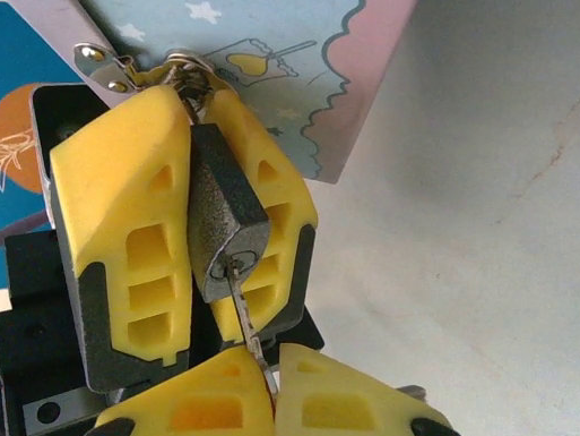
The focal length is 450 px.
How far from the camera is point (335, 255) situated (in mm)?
284

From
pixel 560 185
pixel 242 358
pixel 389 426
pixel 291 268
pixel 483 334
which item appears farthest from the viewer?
pixel 483 334

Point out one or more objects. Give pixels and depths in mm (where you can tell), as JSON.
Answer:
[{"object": "thin silvery shackle", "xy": [240, 301]}, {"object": "small metal hasp", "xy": [105, 59], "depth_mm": 97}, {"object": "pale blue tin", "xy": [279, 39], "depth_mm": 86}, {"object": "padlock", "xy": [223, 214], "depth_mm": 82}]

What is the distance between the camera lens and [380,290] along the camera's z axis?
235mm

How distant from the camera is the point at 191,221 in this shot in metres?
0.09

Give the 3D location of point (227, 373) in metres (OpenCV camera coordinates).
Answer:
(-0.011, 0.027, 0.078)

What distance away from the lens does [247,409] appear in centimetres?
6.7

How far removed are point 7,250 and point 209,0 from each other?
11.1 centimetres

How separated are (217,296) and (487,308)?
0.370ft

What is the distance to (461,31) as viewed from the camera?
0.16 metres

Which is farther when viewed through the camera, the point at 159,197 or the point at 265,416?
the point at 159,197

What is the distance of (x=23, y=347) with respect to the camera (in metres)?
0.13

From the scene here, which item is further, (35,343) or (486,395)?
(486,395)

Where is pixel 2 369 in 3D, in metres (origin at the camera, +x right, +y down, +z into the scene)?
(-0.082, 0.043, 0.122)

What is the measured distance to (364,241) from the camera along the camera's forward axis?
245mm

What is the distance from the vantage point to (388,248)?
0.22 m

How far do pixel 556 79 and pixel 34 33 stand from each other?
0.66 meters

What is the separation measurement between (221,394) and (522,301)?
0.381ft
